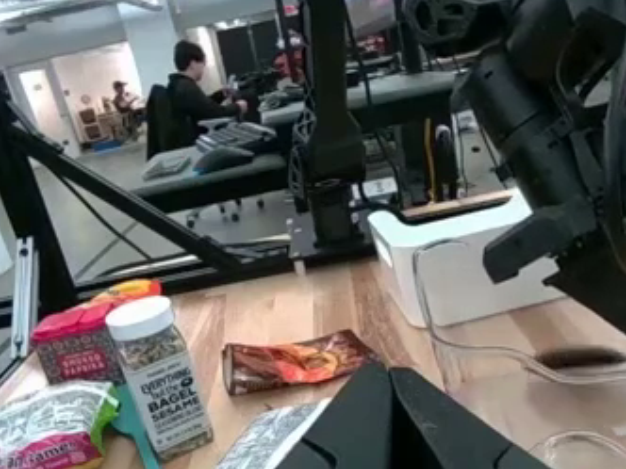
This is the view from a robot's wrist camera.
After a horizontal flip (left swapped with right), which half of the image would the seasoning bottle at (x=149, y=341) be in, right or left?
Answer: right
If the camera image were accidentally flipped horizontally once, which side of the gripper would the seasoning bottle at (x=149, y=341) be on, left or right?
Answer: right
